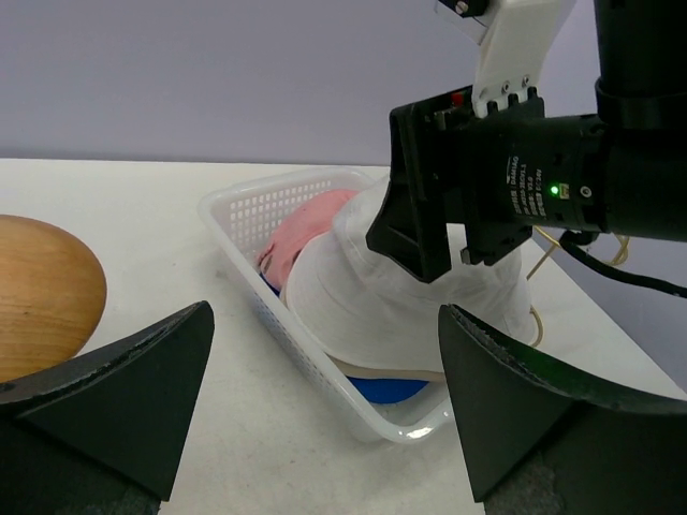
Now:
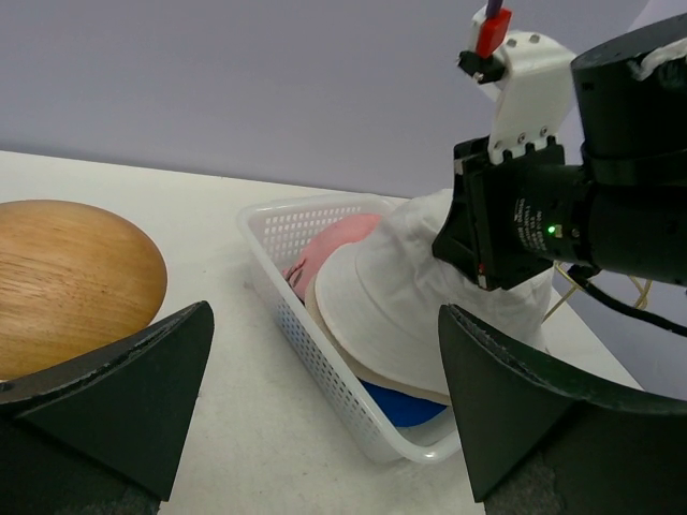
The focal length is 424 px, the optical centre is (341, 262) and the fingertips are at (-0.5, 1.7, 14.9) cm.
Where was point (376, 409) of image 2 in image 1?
[355, 396]
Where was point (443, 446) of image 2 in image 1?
[429, 422]
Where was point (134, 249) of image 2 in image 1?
[64, 260]
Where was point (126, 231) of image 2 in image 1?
[54, 241]
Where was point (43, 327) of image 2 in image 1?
out of view
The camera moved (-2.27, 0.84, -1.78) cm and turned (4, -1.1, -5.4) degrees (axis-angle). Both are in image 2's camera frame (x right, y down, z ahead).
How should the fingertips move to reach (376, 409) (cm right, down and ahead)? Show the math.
Same point in image 1: (355, 396)
Lens distortion: small
Corrected for the turn = (355, 396) rotated by (-4, 1.1, 5.4) degrees = (349, 431)
Parallax in x = 349 - 376 = -27 px
Pixels from centre = 349 - 341 = 8 px
Depth = (focal length × move right - pixels from centre × move ahead) / parallax = (424 × (-2.27) - 8 × (-1.78)) / (-27) = (-962.48 - (-14.24)) / (-27) = -948.24 / (-27) = 35.1 cm
Right of the camera = (x - centre x) × depth / focal length = (376 - 341) × 35.1 / 424 = 2.9 cm
Down from the camera = (y - centre y) × depth / focal length = (409 - 262) × 35.1 / 424 = 12.2 cm
From the fingertips = (right, down, depth) - fingertips = (2.9, 12.2, 35.1) - (-0.5, 1.7, 14.9) = (3.4, 10.5, 20.2) cm
Between the fingers? no
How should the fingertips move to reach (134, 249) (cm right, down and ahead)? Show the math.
Same point in image 1: (64, 260)
Lens distortion: small
Corrected for the turn = (64, 260) rotated by (-4, 1.1, 5.4) degrees = (75, 264)
Parallax in x = 75 - 134 = -59 px
Pixels from centre = 75 - 341 = -266 px
Depth = (focal length × move right - pixels from centre × move ahead) / parallax = (424 × (-2.27) - (-266) × (-1.78)) / (-59) = (-962.48 - 473.48) / (-59) = -1435.96 / (-59) = 24.3 cm
Right of the camera = (x - centre x) × depth / focal length = (134 - 341) × 24.3 / 424 = -11.9 cm
Down from the camera = (y - centre y) × depth / focal length = (249 - 262) × 24.3 / 424 = -0.7 cm
From the fingertips = (right, down, depth) - fingertips = (-11.9, -0.7, 24.3) - (-0.5, 1.7, 14.9) = (-11.4, -2.4, 9.4) cm
Between the fingers? no
